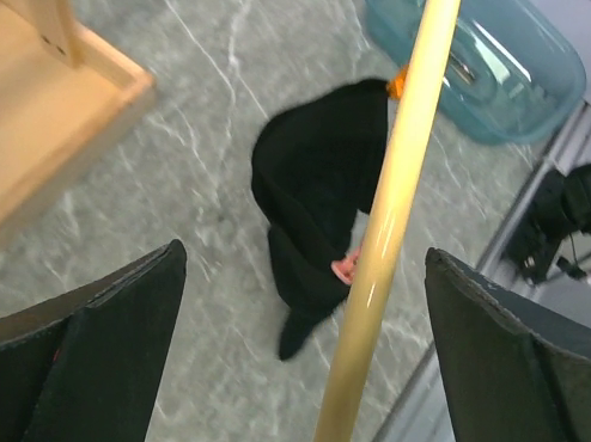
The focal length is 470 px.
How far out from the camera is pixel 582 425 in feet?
0.191

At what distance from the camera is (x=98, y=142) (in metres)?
0.514

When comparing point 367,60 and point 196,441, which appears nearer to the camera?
point 196,441

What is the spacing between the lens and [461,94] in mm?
714

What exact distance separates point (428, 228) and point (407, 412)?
233mm

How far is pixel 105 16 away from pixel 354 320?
61.7cm

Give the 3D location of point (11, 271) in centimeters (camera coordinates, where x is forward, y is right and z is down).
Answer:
(48.0, -28.1, 5.0)

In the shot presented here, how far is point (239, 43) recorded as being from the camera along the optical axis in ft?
2.127

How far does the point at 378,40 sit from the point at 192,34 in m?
0.284

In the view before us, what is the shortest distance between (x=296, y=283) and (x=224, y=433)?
0.552 feet

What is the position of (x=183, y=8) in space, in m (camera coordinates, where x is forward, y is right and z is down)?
(0.643, -0.155, -0.294)

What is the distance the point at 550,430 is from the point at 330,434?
0.256 ft

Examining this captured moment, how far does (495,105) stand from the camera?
0.738m

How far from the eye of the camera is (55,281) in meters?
0.487

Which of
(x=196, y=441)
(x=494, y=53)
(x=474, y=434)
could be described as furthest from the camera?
(x=494, y=53)

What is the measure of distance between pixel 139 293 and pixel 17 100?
20.47 inches

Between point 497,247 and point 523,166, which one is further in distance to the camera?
point 523,166

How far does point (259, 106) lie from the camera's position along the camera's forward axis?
2.038ft

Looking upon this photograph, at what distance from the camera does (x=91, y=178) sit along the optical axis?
1.743 feet

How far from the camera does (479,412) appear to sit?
9.7 cm

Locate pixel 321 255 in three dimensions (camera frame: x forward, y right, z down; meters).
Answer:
(0.531, 0.030, 0.038)

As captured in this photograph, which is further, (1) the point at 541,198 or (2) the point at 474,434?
(1) the point at 541,198

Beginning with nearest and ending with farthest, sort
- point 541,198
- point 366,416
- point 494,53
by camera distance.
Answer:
point 366,416, point 541,198, point 494,53
